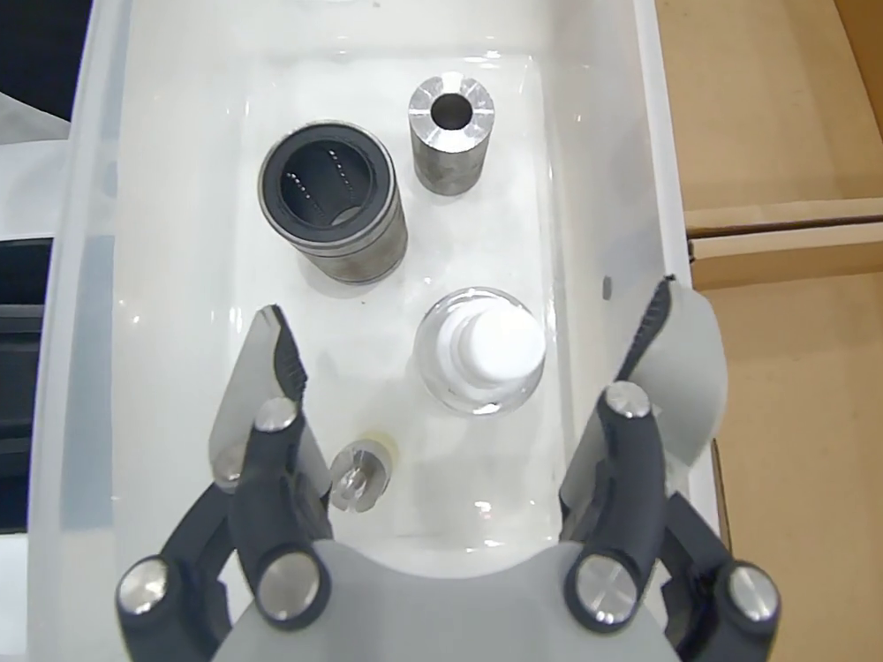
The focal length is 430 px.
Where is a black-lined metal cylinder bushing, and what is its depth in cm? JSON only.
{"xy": [326, 186], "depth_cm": 19.2}
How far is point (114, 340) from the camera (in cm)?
13.8
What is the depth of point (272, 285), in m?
0.22
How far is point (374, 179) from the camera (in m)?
0.16
